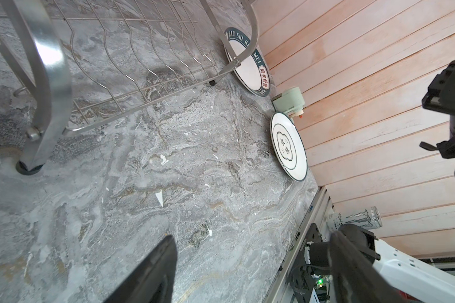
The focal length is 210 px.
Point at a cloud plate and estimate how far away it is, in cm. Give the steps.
Position in the image: (289, 147)
Opposite edges: (275, 113), (302, 180)
Span in pixels = √((302 − 275)² + (180 − 113)²) = 72 px
True span ≈ 19.7 cm
Depth = focal length × true span / span in pixels = 210 × 19.7 / 72 = 57.5 cm
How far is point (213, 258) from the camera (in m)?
0.30
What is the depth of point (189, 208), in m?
0.30
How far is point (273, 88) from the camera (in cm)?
72.2
